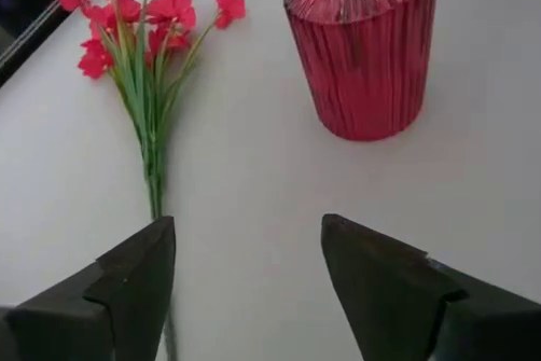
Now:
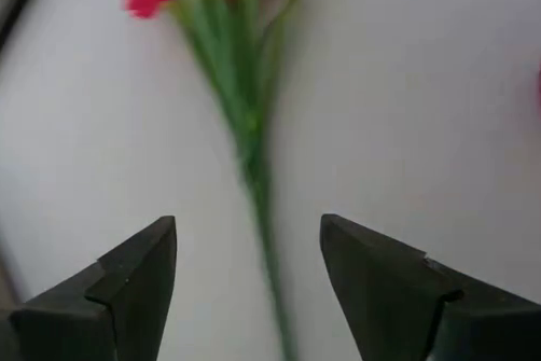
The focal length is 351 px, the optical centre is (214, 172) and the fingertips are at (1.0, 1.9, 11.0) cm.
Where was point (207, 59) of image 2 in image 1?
[129, 104]
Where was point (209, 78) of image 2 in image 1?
[130, 117]
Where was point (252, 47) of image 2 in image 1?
[160, 98]
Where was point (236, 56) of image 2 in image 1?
[149, 103]
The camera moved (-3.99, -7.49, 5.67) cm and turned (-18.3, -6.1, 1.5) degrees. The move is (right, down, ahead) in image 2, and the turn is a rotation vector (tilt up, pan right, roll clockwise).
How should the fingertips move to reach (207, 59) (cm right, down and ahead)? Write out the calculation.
Same point in image 1: (129, 104)
Lens distortion: small
With the camera's turn undone = (129, 104) rotated by (18.3, 6.1, -1.5) degrees = (157, -20)
Disparity in y = -20 - 59 = -79 px
Pixels from centre = -20 - 172 = -192 px
Depth = (focal length * move down - pixels from centre * move ahead) / disparity = (351 * (-7.49) - (-192) * 5.67) / (-79) = (-2628.99 - (-1088.64)) / (-79) = -1540.35 / (-79) = 19.5 cm
Right of the camera = (x - centre x) * depth / focal length = (207 - 214) * 19.5 / 351 = -0.4 cm
Down from the camera = (y - centre y) * depth / focal length = (59 - 172) * 19.5 / 351 = -6.3 cm
From the fingertips = (right, down, depth) - fingertips = (-0.4, -6.3, 19.5) - (1.0, 1.9, 11.0) = (-1.4, -8.2, 8.5) cm
Between the fingers? no
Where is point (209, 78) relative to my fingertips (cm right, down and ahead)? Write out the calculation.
Same point in image 1: (130, 117)
Lens distortion: small
With the camera's turn undone = (130, 117) rotated by (18.3, 6.1, -1.5) degrees = (159, -4)
Disparity in y = -4 - 78 = -82 px
Pixels from centre = -4 - 172 = -176 px
Depth = (focal length * move down - pixels from centre * move ahead) / disparity = (351 * (-7.49) - (-176) * 5.67) / (-82) = (-2628.99 - (-997.92)) / (-82) = -1631.07 / (-82) = 19.9 cm
Right of the camera = (x - centre x) * depth / focal length = (209 - 214) * 19.9 / 351 = -0.3 cm
Down from the camera = (y - centre y) * depth / focal length = (78 - 172) * 19.9 / 351 = -5.3 cm
From the fingertips = (right, down, depth) - fingertips = (-0.3, -5.3, 19.9) - (1.0, 1.9, 11.0) = (-1.3, -7.2, 8.9) cm
Between the fingers? no
